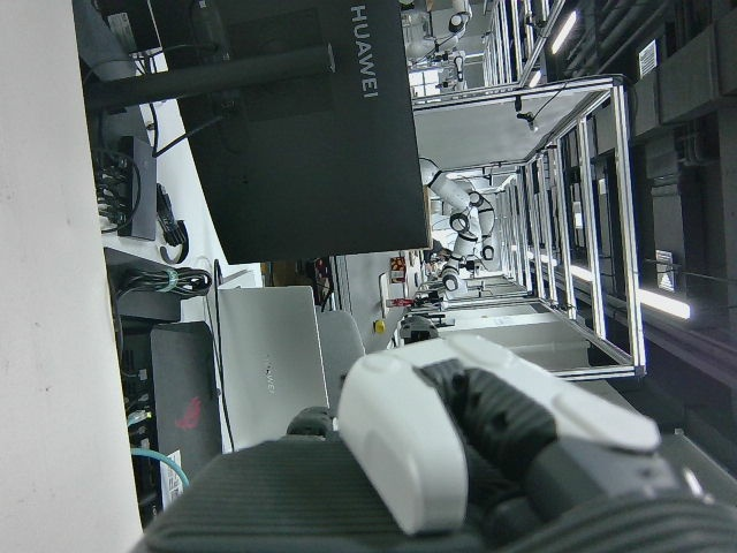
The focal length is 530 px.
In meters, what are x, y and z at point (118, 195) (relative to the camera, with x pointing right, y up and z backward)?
(-0.326, 0.110, -0.691)

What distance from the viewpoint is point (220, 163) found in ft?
2.530

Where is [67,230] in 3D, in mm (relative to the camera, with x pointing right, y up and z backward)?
(-295, 48, -520)

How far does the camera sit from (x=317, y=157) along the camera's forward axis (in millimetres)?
724

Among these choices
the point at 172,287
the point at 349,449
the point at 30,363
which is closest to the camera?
the point at 349,449

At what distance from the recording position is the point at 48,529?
457 mm

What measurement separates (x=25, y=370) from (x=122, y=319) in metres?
0.217

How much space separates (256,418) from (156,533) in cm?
88.8

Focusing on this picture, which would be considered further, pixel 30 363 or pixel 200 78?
pixel 200 78

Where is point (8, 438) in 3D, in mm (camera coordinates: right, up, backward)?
(-295, -129, -434)

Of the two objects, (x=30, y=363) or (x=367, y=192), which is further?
(x=367, y=192)

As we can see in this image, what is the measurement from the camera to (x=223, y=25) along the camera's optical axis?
67.9 centimetres

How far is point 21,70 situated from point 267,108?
11.62 inches

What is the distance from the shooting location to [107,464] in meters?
0.532

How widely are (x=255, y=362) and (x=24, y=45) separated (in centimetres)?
57.8

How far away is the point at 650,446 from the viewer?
80mm

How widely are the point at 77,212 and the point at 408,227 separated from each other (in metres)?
0.403

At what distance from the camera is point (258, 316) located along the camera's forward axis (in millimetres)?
929

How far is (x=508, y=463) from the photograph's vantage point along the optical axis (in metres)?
0.088

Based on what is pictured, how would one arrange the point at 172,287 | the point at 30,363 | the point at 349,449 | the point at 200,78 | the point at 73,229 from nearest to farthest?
1. the point at 349,449
2. the point at 30,363
3. the point at 73,229
4. the point at 200,78
5. the point at 172,287

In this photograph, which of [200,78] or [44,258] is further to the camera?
[200,78]

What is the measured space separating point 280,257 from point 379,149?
238 mm

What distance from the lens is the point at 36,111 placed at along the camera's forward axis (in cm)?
49.3
